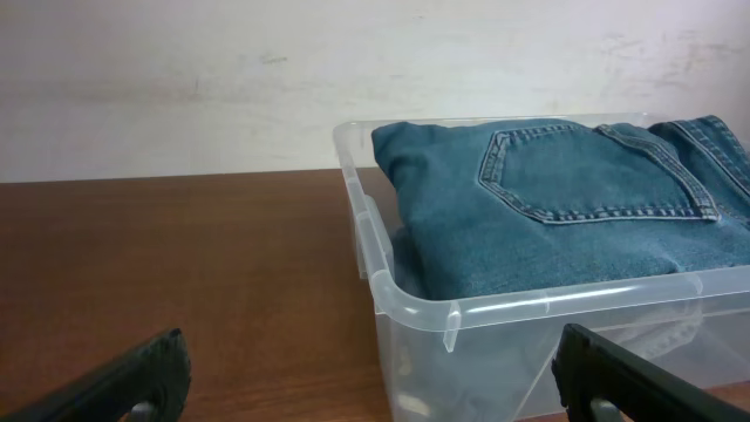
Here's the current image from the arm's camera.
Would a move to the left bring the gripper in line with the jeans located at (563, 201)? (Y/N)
N

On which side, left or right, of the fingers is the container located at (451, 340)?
Right

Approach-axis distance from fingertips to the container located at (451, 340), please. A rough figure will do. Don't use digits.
Six centimetres

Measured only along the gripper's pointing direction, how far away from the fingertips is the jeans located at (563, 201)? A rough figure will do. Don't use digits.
Nineteen centimetres

